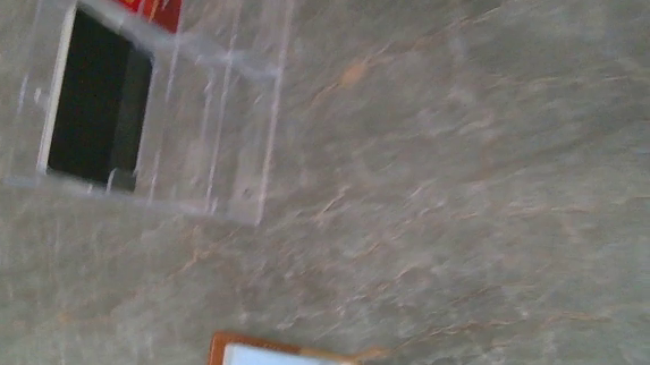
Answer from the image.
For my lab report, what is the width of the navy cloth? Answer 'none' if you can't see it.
none
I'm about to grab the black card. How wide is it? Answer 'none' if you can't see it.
approximately 5.0 cm
